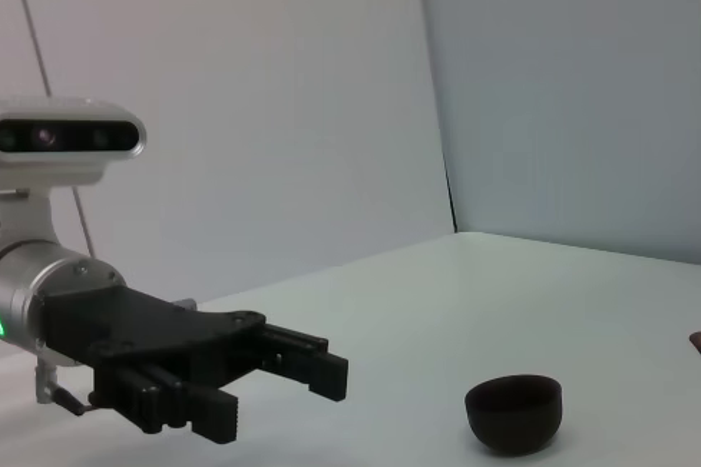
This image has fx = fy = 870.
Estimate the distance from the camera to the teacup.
around 18.5 inches
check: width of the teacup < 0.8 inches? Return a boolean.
false
